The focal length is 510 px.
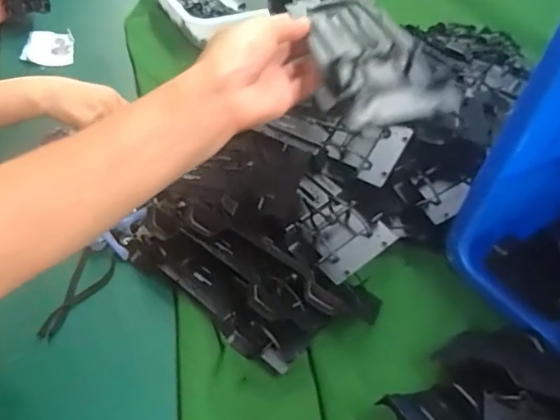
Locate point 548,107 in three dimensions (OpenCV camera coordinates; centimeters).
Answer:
(20.3, -8.0, 43.9)

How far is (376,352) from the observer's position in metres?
0.47

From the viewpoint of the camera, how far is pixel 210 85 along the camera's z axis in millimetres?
326

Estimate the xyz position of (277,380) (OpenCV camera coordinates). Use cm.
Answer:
(-0.5, 14.2, 44.1)

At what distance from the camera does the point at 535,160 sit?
0.49 metres

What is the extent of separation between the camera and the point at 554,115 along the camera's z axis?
452 mm

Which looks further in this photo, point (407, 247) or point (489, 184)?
point (407, 247)

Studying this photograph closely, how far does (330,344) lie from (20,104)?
0.42 metres

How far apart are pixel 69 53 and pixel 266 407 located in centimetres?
62.5

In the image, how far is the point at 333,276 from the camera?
456 millimetres

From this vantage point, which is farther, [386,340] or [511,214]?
[511,214]

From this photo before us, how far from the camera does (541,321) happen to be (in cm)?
50.7

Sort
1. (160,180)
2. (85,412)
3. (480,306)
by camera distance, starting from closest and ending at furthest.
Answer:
(160,180)
(85,412)
(480,306)

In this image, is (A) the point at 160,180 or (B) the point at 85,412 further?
(B) the point at 85,412

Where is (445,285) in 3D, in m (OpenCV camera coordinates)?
(0.157, 0.074, 0.546)

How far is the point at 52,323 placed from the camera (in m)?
0.44

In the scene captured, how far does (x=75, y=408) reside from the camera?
15.77 inches

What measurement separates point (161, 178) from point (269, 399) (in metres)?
0.21

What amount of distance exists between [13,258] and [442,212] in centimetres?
39.5

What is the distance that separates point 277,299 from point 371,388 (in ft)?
0.34

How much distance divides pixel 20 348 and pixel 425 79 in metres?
0.39

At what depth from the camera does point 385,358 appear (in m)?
0.47

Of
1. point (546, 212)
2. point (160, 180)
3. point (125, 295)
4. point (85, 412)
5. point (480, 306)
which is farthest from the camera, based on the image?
point (546, 212)
